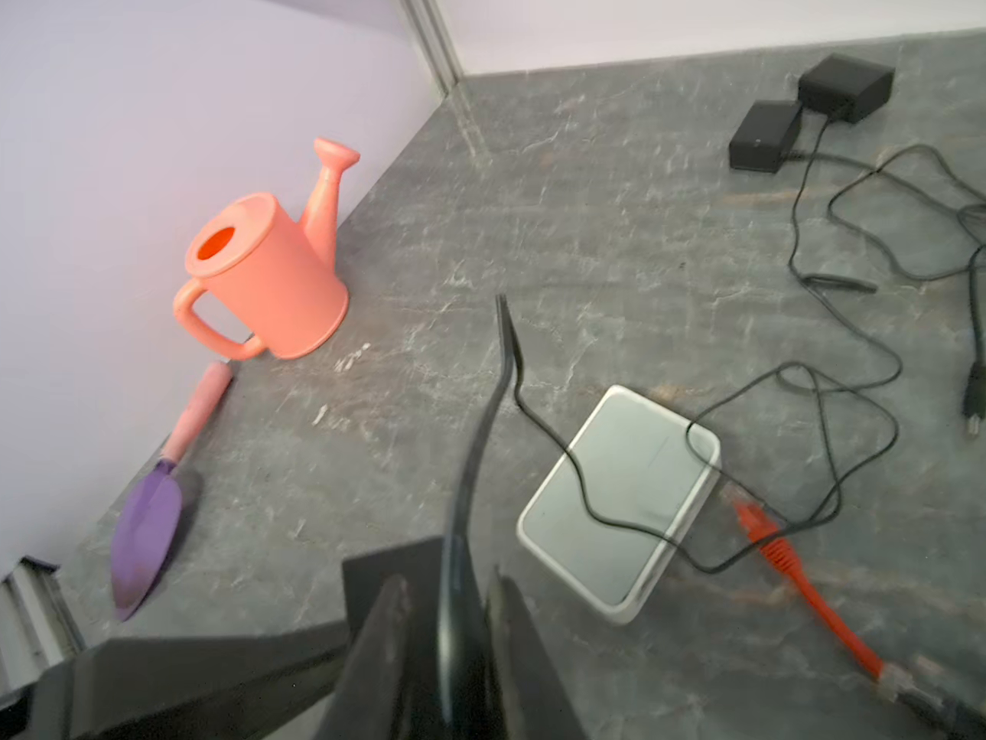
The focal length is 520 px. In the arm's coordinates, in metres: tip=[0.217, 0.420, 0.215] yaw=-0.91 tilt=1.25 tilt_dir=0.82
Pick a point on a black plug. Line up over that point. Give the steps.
Black plug: pixel (463, 589)
Spot straight below the gripper: (443, 608)
Error right in the image ~ 0.007 m
Error up in the image ~ -0.001 m
Image right, in the arm's axes = (cos(yaw), sin(yaw)) = (cos(-0.91), sin(-0.91)) = (0.614, -0.790)
Image up, in the arm's axes = (-sin(yaw), cos(yaw)) = (0.790, 0.614)
Move = error right * image right + error up * image up = 0.007 * (0.614, -0.790) + (-0.001) * (0.790, 0.614) = (0.004, -0.006) m
Target = tip + move = (0.217, 0.420) + (0.004, -0.006) = (0.221, 0.414) m
Distance to move = sqrt(0.004**2 + (-0.006)**2) = 0.007 m
Already lined up (within 0.02 m)? 0.007 < 0.02, so yes
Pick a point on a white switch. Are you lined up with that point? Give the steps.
White switch: pixel (622, 501)
Spot straight below the gripper: (443, 608)
Error right in the image ~ 0.020 m
Error up in the image ~ 0.091 m
Image right, in the arm's axes = (cos(yaw), sin(yaw)) = (cos(-0.91), sin(-0.91)) = (0.614, -0.790)
Image up, in the arm's axes = (-sin(yaw), cos(yaw)) = (0.790, 0.614)
Move = error right * image right + error up * image up = 0.020 * (0.614, -0.790) + 0.091 * (0.790, 0.614) = (0.084, 0.040) m
Target = tip + move = (0.217, 0.420) + (0.084, 0.040) = (0.301, 0.460) m
Distance to move = sqrt(0.084**2 + 0.040**2) = 0.093 m
Lined up (within 0.02 m)? 0.093 >= 0.02, so no
